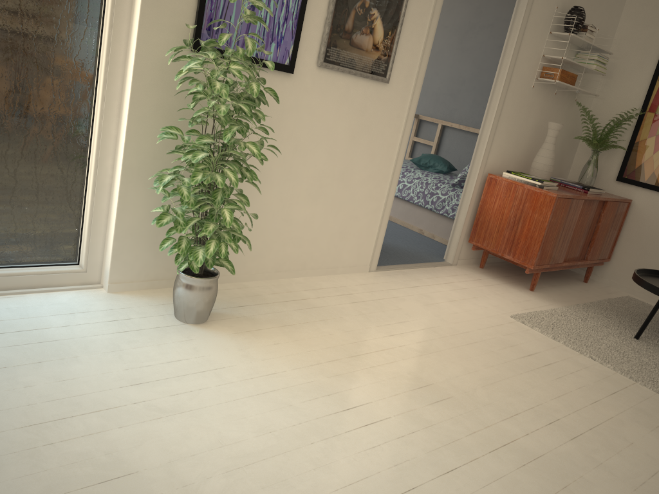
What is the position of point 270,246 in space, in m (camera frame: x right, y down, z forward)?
(-0.32, 0.02, 3.10)

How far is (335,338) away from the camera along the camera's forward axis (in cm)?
263

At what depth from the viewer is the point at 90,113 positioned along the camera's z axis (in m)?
2.38

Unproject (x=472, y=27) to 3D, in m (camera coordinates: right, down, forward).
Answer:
(1.42, -2.14, 5.69)

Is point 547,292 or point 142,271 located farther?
point 547,292

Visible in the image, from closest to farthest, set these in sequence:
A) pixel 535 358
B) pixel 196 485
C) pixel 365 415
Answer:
pixel 196 485 → pixel 365 415 → pixel 535 358

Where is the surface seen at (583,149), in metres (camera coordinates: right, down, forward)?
(2.18, -0.80, 4.89)

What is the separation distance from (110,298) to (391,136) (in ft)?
6.01

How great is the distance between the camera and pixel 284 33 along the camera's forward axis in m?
2.68

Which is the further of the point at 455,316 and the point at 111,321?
the point at 455,316

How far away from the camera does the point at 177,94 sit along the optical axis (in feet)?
8.10

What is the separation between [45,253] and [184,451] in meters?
1.26

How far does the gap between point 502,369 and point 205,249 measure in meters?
1.49

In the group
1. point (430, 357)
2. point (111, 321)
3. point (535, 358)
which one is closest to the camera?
point (111, 321)

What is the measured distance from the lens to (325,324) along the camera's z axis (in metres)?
2.75

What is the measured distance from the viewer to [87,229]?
2.51 meters

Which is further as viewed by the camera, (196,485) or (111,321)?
(111,321)

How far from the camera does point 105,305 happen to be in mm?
2451

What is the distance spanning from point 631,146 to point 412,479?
3.86m

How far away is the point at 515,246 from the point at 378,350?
1802 mm

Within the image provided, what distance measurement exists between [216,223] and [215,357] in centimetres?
55

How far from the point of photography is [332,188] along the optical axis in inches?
128

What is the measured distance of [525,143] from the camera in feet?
14.4
